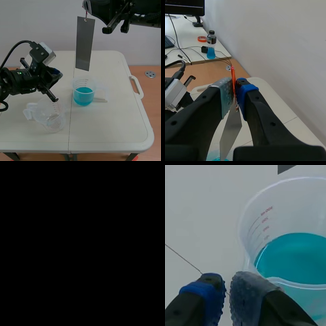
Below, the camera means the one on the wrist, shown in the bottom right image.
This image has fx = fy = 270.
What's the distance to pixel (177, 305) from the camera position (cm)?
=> 9.0cm
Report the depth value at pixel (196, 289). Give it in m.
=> 0.102m
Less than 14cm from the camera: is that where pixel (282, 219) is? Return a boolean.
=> False
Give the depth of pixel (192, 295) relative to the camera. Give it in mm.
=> 98mm
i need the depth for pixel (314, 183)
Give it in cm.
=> 23.3cm
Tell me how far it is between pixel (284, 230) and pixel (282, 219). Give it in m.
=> 0.011m
